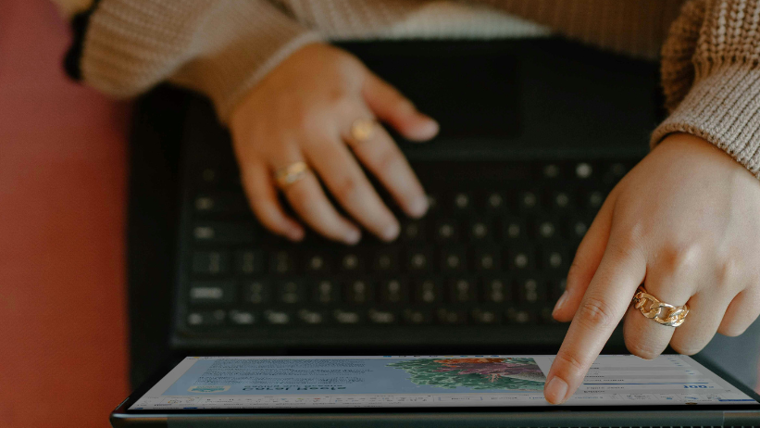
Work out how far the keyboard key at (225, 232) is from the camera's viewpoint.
39.0 centimetres
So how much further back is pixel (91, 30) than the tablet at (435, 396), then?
11.0 centimetres
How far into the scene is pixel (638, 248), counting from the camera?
27.3 centimetres
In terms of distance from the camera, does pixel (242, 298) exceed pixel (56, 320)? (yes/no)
No
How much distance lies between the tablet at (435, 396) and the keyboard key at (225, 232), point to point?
17.2 centimetres
